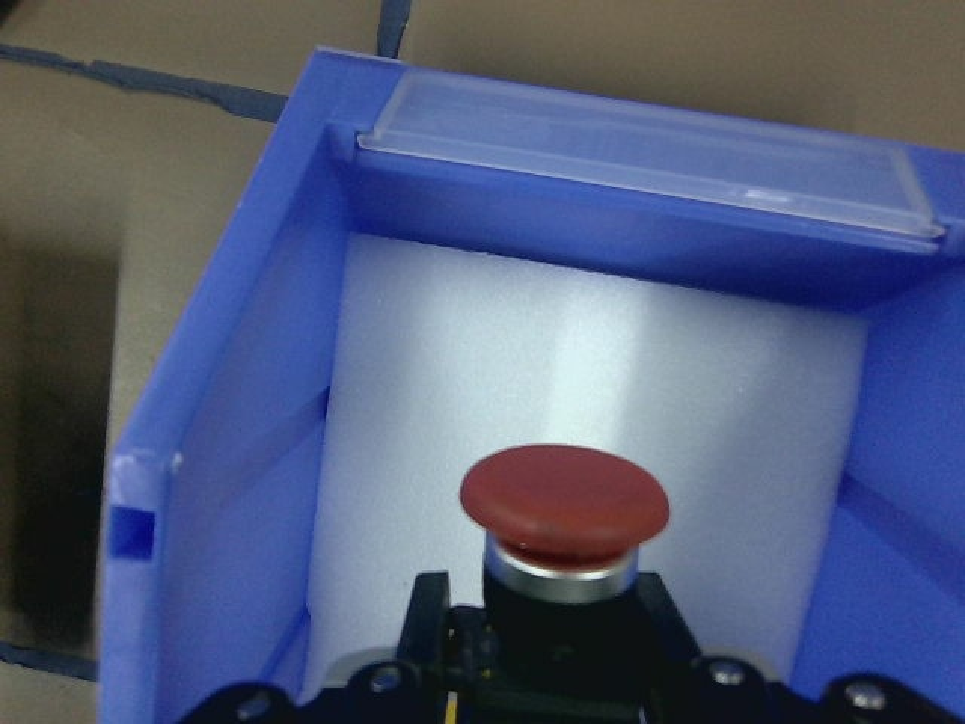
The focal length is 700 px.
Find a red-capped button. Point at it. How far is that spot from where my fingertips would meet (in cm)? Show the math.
Where the fingertips would meet: at (537, 614), depth ≈ 16.0 cm
Red-capped button: at (561, 504), depth ≈ 13.3 cm
Forward = object depth − fingertip depth = 13.3 − 16.0 = -2.7 cm
Right of the fingertips ≈ 0.3 cm
Down from the fingertips ≈ -3.1 cm
Total distance = √(forward² + right² + down²) = √((-2.7)² + 0.3² + (-3.1)²) = 4.1 cm
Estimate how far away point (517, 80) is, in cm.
24.9
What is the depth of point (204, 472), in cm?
14.2
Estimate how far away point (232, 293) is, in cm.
15.1
